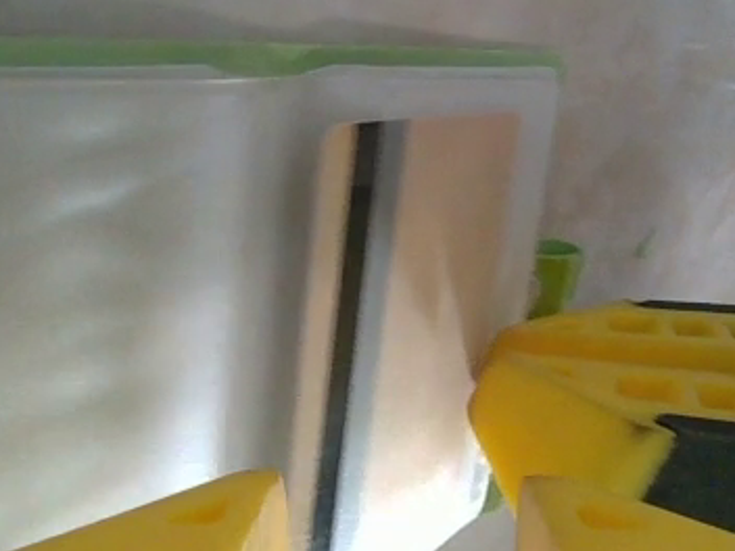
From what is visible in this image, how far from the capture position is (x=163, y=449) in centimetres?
11.8

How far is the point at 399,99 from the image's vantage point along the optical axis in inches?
4.93

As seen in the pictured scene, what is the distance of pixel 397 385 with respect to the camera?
14.3 cm

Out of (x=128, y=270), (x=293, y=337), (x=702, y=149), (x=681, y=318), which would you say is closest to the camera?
(x=128, y=270)

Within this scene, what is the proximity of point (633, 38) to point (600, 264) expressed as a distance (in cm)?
5.8

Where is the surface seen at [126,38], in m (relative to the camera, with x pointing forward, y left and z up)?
(0.094, 0.028, 0.027)

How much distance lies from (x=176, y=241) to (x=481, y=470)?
0.093 m

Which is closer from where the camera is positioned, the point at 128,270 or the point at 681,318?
the point at 128,270

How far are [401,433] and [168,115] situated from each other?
0.240ft

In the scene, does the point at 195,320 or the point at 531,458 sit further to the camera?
the point at 531,458

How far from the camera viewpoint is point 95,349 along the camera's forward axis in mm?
105

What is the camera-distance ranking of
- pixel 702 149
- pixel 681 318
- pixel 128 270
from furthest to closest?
1. pixel 702 149
2. pixel 681 318
3. pixel 128 270

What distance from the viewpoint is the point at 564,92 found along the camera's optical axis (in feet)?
0.557

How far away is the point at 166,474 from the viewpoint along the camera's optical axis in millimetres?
120

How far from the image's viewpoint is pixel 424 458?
15.5 centimetres

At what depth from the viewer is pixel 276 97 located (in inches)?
4.44

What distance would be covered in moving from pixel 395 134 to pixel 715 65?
14.4cm

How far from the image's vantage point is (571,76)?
170mm

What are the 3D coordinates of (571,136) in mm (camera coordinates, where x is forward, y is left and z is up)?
(178, -45, 31)

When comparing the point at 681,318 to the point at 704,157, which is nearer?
the point at 681,318

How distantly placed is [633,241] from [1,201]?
0.173 m

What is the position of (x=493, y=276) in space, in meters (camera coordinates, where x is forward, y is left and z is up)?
(0.156, -0.024, 0.000)

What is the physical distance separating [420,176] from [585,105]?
0.064 meters
